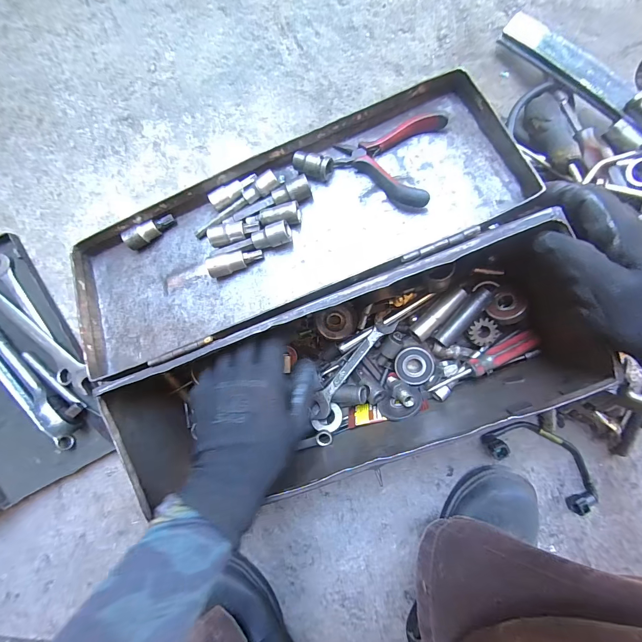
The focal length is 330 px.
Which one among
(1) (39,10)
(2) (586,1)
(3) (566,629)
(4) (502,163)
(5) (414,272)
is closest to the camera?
(3) (566,629)

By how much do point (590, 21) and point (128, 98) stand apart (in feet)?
1.89

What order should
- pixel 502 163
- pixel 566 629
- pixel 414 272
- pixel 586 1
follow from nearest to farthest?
pixel 566 629, pixel 414 272, pixel 502 163, pixel 586 1

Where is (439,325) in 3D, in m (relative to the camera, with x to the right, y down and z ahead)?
(0.136, 0.005, 0.374)

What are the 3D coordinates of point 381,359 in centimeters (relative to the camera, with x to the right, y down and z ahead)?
(7.4, 4.7, 40.0)

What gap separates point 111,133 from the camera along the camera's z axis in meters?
0.43

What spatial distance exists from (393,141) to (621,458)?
48.4cm

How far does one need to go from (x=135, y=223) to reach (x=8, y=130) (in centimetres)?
29.3

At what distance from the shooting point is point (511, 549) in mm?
255

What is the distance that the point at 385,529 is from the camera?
446 millimetres

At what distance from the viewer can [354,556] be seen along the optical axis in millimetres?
455

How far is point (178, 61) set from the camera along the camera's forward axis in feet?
1.38

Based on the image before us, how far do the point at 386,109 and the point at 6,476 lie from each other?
2.243ft

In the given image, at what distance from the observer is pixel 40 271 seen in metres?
0.46

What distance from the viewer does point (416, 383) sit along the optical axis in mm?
390

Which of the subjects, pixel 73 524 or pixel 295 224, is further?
pixel 73 524

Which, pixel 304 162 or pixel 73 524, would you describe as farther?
pixel 73 524

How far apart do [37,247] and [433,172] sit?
526 mm

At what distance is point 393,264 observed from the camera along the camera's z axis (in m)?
0.28

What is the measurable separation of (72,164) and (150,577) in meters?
0.50

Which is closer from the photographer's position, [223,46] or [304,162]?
[304,162]

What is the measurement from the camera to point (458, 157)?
0.31 m

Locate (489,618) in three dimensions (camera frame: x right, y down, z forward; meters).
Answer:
(0.137, 0.241, 0.264)
